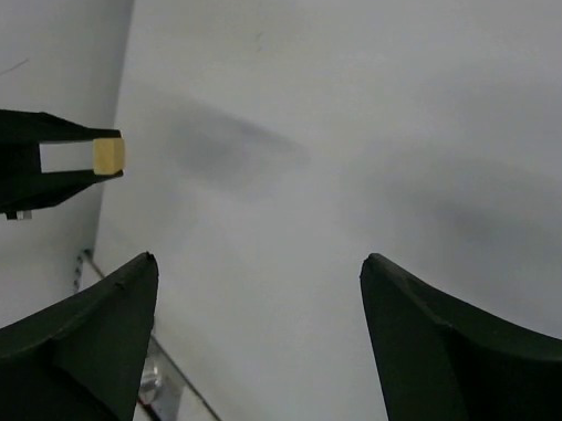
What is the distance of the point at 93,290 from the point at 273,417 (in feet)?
1.50

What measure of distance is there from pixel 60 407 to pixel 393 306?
7.9 centimetres

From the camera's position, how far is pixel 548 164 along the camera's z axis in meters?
0.30

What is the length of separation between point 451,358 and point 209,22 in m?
0.58

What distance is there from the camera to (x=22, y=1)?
0.69m

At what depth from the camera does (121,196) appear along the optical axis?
77.3 cm

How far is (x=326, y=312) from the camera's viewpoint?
1.464 feet

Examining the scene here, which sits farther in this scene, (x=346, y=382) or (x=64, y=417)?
(x=346, y=382)

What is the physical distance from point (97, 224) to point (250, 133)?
1.837 ft

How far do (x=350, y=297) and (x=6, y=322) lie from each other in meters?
0.80

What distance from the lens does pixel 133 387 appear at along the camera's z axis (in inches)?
4.66

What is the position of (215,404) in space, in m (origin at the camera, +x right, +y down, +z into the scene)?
(-0.089, 0.261, 0.586)

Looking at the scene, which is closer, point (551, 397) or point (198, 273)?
point (551, 397)

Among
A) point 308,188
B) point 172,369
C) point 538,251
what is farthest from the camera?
point 172,369

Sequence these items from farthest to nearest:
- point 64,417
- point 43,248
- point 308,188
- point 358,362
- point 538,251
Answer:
point 43,248, point 308,188, point 358,362, point 538,251, point 64,417

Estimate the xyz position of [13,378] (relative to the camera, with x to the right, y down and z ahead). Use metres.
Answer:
(-0.039, 0.024, 0.062)

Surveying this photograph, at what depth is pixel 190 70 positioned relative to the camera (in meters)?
0.61

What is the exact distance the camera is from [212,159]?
0.58 meters

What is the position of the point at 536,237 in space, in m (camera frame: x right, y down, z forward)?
(0.181, 0.019, 0.312)

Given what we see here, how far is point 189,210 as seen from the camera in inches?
24.31

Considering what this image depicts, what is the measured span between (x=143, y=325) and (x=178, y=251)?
1.719ft

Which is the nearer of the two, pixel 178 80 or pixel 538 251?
pixel 538 251

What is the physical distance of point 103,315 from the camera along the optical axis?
0.318 feet
